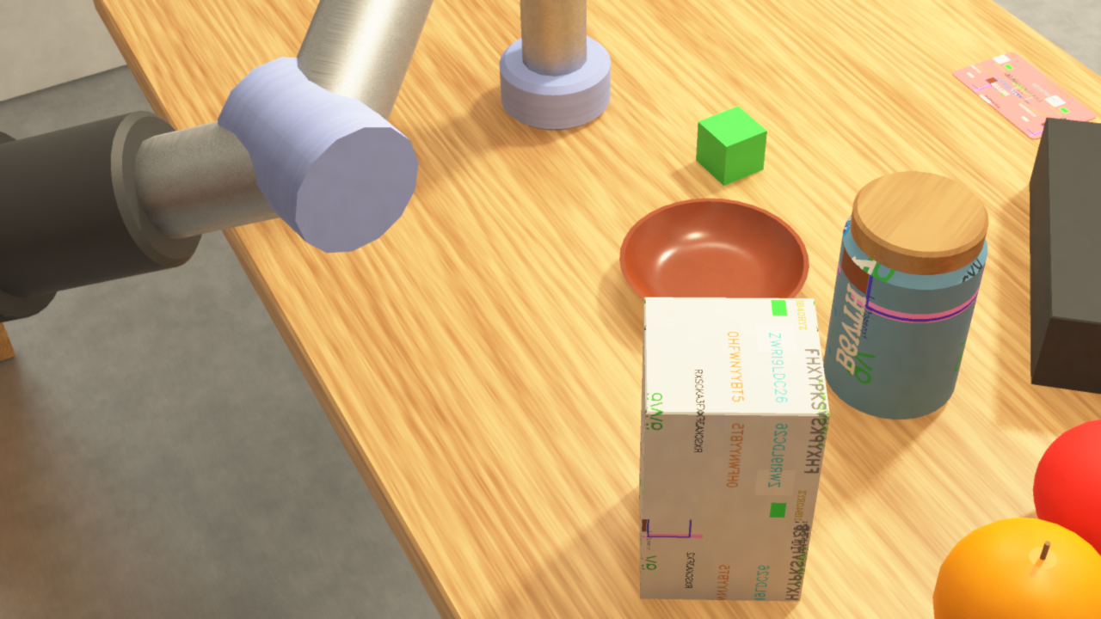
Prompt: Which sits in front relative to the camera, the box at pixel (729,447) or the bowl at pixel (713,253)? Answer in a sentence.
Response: Pretty sure it's the box.

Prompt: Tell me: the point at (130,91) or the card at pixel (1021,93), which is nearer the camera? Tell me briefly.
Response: Closer: the card at pixel (1021,93)

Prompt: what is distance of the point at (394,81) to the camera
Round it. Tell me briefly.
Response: Maybe 0.59 meters.

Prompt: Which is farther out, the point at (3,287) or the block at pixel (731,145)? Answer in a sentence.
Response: It's the block at pixel (731,145).

